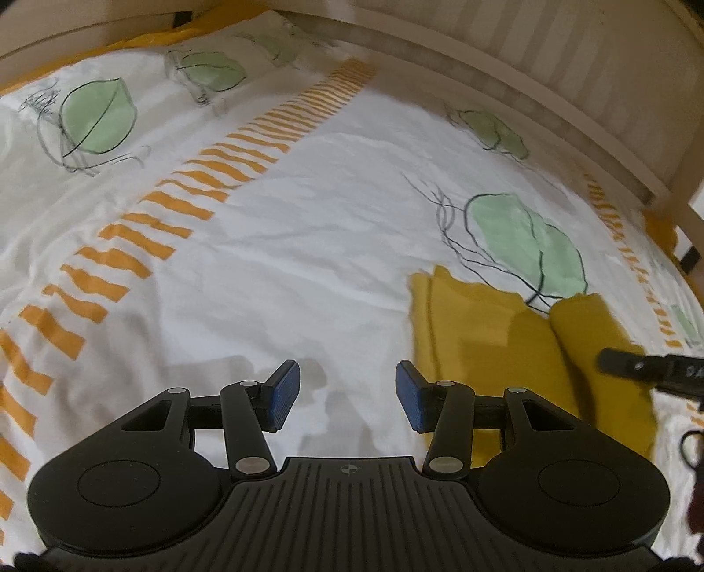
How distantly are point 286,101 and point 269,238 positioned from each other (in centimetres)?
41.1

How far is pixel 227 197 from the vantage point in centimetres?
30.6

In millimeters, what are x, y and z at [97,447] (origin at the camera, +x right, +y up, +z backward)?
(-60, -36, -55)

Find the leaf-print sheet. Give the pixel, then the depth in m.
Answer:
(308, 247), 0.291 m

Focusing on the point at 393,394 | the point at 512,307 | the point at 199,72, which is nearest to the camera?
the point at 393,394

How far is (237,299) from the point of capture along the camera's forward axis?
23.1 cm

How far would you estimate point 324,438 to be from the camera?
18.3 centimetres

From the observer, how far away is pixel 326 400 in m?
0.199

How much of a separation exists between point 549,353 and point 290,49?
848mm

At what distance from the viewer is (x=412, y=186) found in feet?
1.468

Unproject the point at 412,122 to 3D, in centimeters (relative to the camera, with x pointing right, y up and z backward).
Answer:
(14.2, 37.5, -63.0)

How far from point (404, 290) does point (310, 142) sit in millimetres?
281

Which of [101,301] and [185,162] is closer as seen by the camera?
[101,301]

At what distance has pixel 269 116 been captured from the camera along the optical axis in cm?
47.1

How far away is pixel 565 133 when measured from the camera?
0.893m

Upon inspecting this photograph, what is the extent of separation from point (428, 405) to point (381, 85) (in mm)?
865

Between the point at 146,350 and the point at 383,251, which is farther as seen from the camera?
the point at 383,251

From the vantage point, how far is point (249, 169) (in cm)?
35.2
